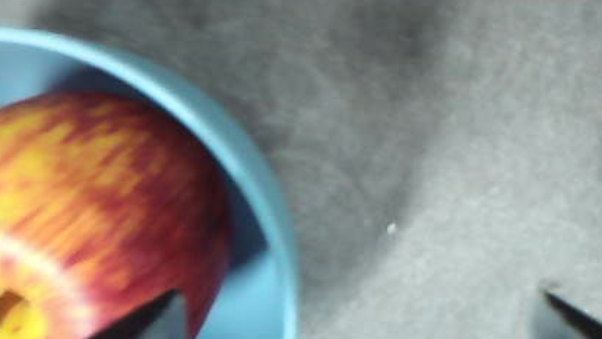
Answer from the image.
For the fingertips to be even with the apple located at (70, 206), the arm must advance 0.005 m.
In this image, the apple located at (70, 206) sits on the gripper's left.
The up/down move of the end effector in its own frame that lines it up with the apple located at (70, 206) is 0.020 m up.
